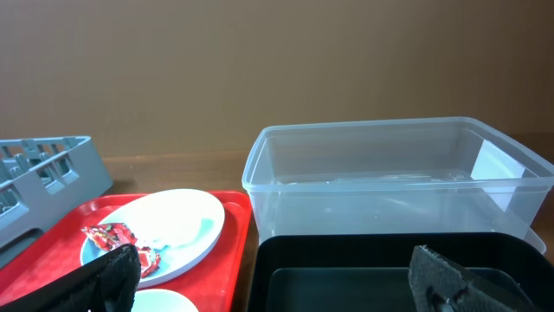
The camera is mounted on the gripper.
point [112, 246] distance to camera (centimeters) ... 35
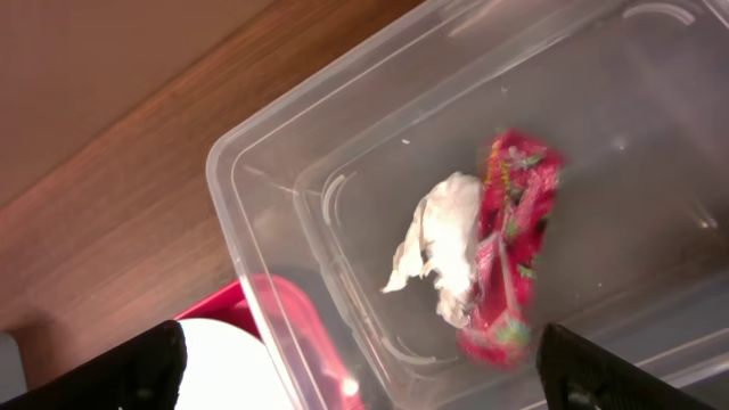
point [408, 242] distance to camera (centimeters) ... 24
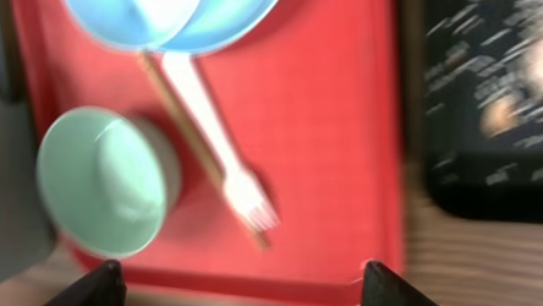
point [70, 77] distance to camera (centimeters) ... 33
